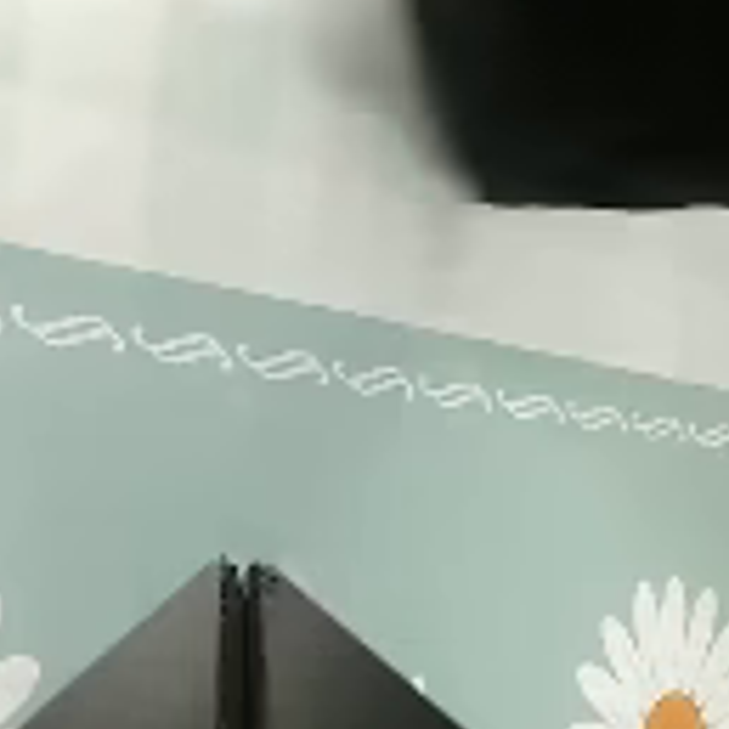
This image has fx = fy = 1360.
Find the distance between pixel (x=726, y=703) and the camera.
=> Estimated at 51.9 cm.
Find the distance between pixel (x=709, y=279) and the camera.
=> Estimated at 52.8 cm.
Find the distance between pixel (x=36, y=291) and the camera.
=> Estimated at 33.7 cm.
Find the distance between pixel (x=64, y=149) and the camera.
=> Estimated at 34.5 cm.
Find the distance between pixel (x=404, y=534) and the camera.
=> Estimated at 41.5 cm.
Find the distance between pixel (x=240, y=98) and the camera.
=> Estimated at 38.4 cm.
